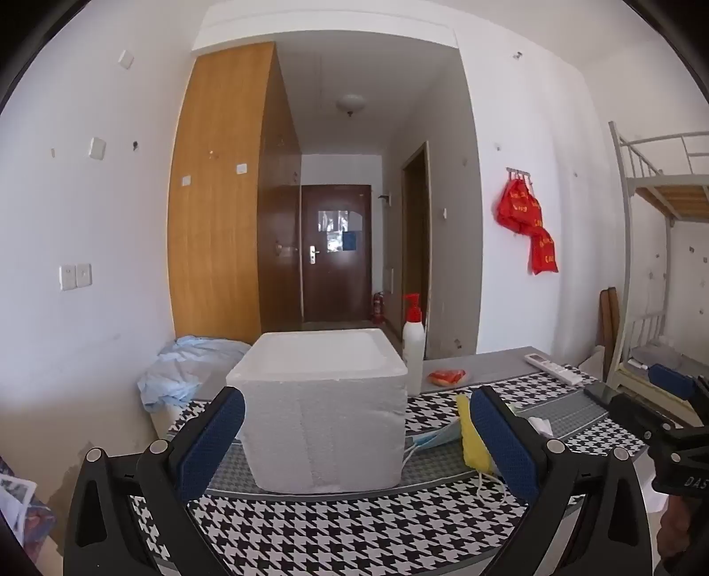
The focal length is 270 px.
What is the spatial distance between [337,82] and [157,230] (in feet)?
6.086

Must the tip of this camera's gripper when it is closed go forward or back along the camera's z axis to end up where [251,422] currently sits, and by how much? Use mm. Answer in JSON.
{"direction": "forward", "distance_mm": 107}

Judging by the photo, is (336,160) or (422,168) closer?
(422,168)

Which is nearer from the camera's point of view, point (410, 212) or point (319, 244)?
point (410, 212)

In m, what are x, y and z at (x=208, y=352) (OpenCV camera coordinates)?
(-0.773, 0.230, 1.258)

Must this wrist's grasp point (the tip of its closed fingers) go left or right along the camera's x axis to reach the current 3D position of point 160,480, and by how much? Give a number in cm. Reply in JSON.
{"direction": "left", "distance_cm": 5.3}

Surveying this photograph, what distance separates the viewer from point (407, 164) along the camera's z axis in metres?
2.522

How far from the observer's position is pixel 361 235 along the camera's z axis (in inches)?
150.97

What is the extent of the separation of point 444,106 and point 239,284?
191.1cm

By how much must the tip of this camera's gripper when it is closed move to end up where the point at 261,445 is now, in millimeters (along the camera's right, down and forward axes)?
(-98, 107, 114)

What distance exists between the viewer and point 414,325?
494 millimetres

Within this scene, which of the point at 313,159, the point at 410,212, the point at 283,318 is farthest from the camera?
the point at 313,159

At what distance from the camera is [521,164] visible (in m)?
1.322

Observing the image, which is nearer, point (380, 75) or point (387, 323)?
point (380, 75)

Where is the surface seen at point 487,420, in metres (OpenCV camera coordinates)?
(0.049, 0.042, 0.088)

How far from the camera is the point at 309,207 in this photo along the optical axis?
3.671 m

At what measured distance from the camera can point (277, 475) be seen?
255 millimetres

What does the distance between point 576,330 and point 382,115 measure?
2.747m

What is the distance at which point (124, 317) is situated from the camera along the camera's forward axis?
906mm

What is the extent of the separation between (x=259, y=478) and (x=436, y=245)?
207.7 cm

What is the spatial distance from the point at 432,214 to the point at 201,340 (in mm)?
1911

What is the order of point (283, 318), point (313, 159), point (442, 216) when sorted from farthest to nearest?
point (313, 159)
point (283, 318)
point (442, 216)

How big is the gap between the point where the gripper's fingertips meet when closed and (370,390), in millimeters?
126

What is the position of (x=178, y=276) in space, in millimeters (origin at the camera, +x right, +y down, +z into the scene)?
(-1032, -185, 1334)

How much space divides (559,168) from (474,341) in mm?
1423

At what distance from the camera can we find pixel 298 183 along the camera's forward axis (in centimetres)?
327.2

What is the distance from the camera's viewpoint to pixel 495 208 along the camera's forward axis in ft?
4.467
